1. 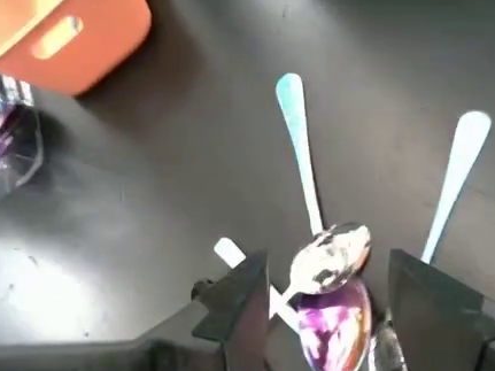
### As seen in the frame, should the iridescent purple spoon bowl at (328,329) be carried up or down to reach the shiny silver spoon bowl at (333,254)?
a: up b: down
a

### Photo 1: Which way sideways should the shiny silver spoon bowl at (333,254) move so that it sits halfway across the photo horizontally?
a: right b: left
b

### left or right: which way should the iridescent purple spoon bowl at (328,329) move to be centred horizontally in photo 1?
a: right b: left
b

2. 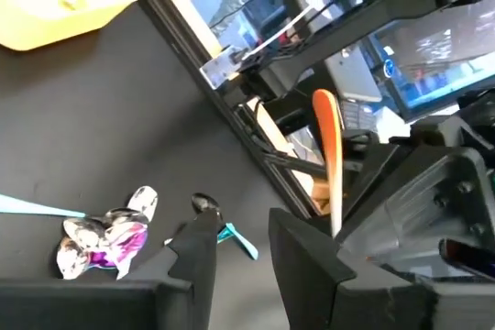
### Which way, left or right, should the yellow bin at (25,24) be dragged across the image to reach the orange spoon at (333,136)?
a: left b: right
b

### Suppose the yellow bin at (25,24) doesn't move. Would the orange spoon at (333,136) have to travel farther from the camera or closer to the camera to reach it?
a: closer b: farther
b

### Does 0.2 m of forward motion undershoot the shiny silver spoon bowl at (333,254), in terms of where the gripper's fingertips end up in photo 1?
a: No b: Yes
a

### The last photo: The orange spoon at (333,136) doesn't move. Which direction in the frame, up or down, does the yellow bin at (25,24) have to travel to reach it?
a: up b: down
b

